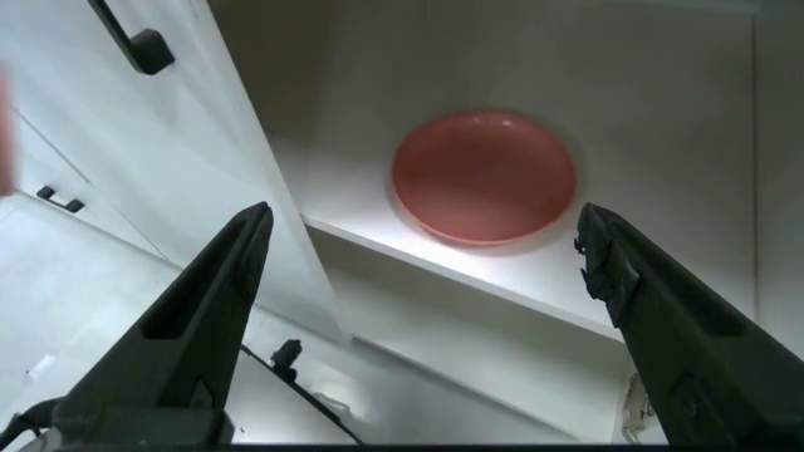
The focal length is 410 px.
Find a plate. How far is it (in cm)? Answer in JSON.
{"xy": [484, 176], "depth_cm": 37.9}
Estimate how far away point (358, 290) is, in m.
0.648
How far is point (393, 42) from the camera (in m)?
0.529
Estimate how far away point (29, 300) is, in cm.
82.8
